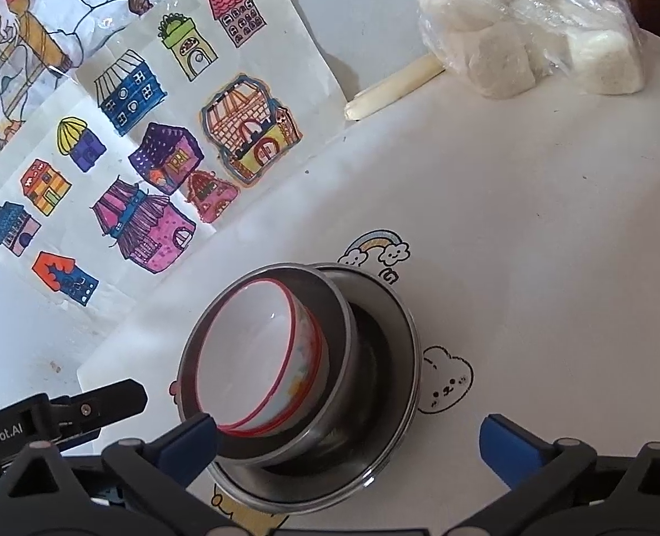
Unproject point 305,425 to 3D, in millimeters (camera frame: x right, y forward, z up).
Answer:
(-13, 200, -80)

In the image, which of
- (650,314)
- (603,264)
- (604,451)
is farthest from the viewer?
(603,264)

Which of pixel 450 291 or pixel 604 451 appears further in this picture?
pixel 450 291

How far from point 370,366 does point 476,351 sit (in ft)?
0.217

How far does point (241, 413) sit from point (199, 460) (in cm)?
9.7

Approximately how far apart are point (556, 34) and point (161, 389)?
1.531 feet

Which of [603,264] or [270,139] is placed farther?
[270,139]

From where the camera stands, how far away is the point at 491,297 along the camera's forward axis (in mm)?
245

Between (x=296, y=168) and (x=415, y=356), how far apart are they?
0.892 ft

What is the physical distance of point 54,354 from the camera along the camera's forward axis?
407 millimetres

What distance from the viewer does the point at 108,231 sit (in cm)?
37.1

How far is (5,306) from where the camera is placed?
344mm

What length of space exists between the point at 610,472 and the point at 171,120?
1.285 feet

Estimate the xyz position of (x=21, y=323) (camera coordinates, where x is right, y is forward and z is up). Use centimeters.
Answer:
(-34.8, 36.4, -4.9)

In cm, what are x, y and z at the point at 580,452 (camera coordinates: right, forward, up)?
(5.5, 7.1, -3.9)

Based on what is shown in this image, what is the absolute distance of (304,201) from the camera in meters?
0.378

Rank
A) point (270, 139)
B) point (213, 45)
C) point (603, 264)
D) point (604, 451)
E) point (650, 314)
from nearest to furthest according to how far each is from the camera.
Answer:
point (604, 451), point (650, 314), point (603, 264), point (213, 45), point (270, 139)

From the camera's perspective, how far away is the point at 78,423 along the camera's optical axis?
15.5 cm

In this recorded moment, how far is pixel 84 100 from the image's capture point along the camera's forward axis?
29.0 cm

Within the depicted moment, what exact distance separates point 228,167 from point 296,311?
0.241 m

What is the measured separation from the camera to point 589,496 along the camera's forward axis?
0.066 meters

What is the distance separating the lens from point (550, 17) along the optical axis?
0.259m
